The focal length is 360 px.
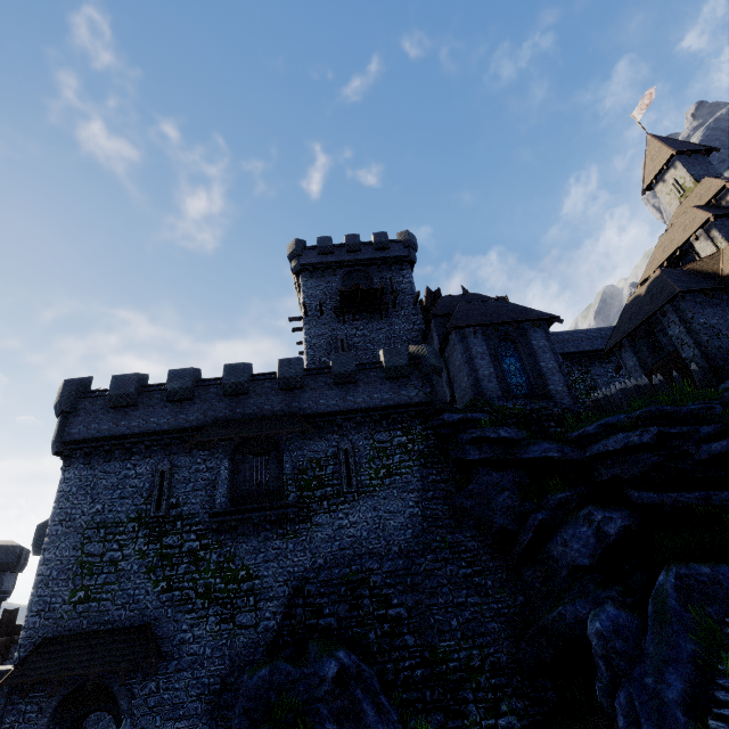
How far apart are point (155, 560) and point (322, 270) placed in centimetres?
2373

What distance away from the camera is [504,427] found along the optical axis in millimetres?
18109

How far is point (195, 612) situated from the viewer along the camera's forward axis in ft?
52.0

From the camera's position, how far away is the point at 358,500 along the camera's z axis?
59.3ft

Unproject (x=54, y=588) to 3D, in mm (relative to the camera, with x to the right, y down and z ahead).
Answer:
(-13758, 9921, 16156)

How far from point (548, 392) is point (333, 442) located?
41.2 ft

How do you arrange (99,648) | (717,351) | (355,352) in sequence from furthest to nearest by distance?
1. (355,352)
2. (717,351)
3. (99,648)

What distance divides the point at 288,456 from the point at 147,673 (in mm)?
10109

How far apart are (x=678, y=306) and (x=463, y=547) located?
1804 cm

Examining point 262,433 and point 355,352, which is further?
point 355,352

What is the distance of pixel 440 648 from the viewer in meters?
14.8

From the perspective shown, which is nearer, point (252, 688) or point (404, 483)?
point (252, 688)

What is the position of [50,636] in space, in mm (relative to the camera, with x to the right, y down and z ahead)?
(-13237, 11459, 15375)

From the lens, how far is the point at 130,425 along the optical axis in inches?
758

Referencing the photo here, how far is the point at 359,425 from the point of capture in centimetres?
1978

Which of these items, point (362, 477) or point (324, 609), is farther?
point (362, 477)

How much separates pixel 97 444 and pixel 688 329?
32.3 metres

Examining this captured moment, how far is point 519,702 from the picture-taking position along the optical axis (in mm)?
13766

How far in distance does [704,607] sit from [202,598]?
1791 cm

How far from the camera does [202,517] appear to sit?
17609 mm

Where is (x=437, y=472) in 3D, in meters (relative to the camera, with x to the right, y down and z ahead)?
(3.77, 5.52, 18.70)

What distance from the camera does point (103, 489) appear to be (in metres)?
18.1

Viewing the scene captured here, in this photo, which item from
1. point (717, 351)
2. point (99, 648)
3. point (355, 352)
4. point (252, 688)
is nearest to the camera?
point (252, 688)
